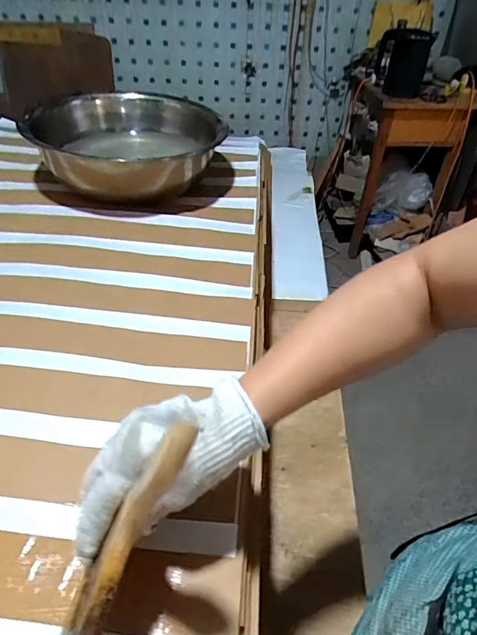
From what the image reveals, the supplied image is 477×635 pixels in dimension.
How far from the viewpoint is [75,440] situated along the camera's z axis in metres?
0.431

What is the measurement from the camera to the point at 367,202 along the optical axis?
206.8 cm

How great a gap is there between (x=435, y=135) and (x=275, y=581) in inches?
79.72

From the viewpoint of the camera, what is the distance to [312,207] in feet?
4.461

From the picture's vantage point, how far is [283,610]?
553mm

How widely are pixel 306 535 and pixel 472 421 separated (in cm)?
103.5

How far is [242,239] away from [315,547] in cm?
49.4

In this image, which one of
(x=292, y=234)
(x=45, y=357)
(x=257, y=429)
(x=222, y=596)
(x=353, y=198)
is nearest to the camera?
(x=257, y=429)

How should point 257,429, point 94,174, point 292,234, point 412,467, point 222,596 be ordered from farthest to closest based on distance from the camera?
point 412,467
point 292,234
point 94,174
point 222,596
point 257,429

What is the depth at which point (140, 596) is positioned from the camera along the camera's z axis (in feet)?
1.113

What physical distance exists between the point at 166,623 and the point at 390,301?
0.301 m

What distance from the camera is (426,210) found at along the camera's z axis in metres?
2.051

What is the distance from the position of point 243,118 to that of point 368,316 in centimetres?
228.8

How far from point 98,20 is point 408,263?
2.032 metres

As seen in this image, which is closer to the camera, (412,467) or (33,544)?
(33,544)

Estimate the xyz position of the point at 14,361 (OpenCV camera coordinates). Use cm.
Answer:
(-25.5, 5.0, 49.2)

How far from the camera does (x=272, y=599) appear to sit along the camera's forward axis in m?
0.562

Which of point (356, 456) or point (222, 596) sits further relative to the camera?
point (356, 456)

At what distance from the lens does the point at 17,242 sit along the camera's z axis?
0.693 m

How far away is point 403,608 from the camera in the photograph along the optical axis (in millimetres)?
366

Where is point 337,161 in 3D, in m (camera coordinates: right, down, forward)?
(0.522, -0.821, 2.278)

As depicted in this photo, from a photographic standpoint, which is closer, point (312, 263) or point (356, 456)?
point (312, 263)

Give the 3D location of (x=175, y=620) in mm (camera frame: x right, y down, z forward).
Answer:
(-49, 233, 332)
